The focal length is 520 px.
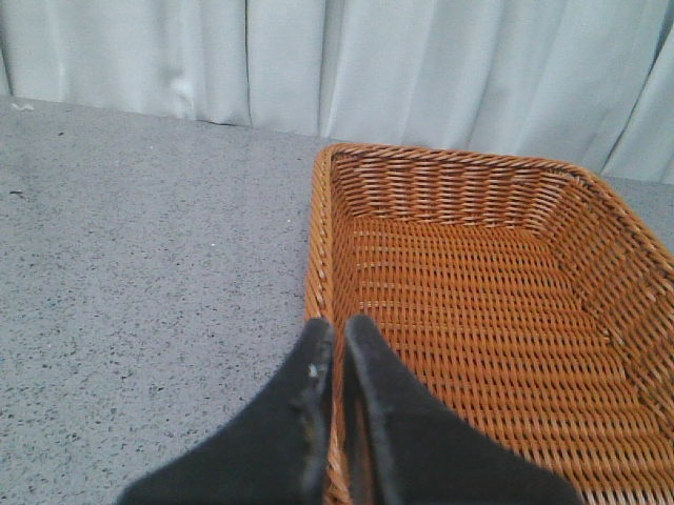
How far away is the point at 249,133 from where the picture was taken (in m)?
0.607

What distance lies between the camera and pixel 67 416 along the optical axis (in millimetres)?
271

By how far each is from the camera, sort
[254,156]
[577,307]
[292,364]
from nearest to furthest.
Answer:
[292,364] → [577,307] → [254,156]

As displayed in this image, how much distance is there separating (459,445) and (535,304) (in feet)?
1.121

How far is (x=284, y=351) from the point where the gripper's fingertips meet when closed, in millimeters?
217

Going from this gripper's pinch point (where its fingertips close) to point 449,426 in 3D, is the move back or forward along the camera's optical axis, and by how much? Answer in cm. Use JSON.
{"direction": "back", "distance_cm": 4.8}

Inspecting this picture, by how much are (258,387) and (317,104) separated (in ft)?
1.242

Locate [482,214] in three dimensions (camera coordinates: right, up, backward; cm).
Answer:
(12.9, 1.5, -46.3)

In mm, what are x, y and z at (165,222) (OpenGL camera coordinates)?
(-143, 7, -433)

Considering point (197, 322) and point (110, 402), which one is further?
point (197, 322)

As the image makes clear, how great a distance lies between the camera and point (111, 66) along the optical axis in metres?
0.586

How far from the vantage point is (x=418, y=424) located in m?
0.069

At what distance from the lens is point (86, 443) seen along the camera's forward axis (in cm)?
26.0

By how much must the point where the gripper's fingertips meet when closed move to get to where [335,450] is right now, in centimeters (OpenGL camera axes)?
(-0.1, -5.2, -8.6)

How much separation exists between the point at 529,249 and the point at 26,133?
0.502 metres

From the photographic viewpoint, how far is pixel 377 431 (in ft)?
0.219

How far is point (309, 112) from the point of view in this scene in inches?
23.68

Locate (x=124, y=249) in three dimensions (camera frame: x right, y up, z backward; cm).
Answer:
(-16.1, -1.4, -39.5)

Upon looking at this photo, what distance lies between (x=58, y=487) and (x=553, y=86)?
55.3 cm

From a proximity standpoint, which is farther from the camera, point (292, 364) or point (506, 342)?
point (506, 342)

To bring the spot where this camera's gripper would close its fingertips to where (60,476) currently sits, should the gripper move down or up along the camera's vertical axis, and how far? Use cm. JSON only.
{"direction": "down", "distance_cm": 8.1}

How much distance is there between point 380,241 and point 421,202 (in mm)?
61

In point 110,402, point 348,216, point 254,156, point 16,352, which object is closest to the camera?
point 110,402

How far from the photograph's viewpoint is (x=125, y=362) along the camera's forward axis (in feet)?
1.001

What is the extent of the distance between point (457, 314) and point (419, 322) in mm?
31

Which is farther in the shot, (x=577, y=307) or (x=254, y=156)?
(x=254, y=156)

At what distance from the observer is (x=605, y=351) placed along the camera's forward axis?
342mm
